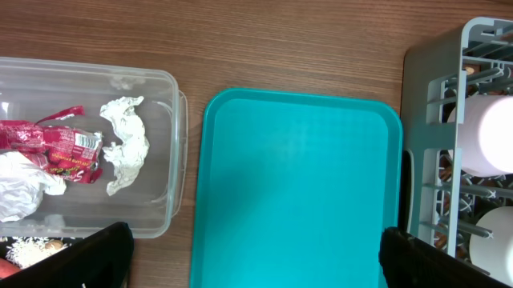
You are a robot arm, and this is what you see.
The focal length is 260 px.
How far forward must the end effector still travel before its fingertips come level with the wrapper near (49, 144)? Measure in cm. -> About 23.9 cm.
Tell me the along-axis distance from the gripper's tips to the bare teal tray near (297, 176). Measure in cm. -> About 26.7 cm.
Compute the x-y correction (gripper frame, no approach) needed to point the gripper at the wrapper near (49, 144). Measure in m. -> Left: 0.279 m, then down: 0.079 m.
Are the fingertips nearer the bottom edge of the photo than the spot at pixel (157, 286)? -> No.
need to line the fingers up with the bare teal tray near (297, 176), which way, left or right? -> Right.
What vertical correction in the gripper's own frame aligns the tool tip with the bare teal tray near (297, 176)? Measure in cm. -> Down: 14.7 cm.
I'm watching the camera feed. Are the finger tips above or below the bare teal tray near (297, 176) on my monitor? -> Below.
